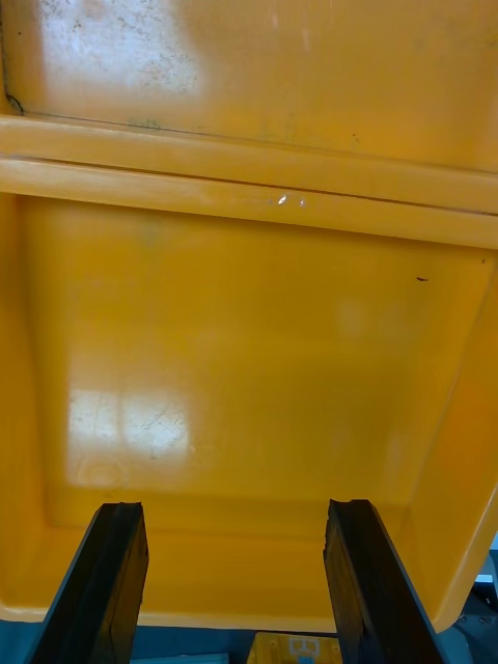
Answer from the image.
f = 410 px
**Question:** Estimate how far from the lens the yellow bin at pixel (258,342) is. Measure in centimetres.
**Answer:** 28.1

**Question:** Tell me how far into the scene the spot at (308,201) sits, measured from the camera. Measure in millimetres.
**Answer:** 183

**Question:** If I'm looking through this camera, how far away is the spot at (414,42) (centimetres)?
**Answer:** 21.6

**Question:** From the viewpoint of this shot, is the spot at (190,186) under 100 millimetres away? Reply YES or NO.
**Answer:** NO

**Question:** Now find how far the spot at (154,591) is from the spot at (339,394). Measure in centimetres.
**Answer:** 20.7

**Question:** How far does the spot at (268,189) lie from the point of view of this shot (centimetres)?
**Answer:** 18.2

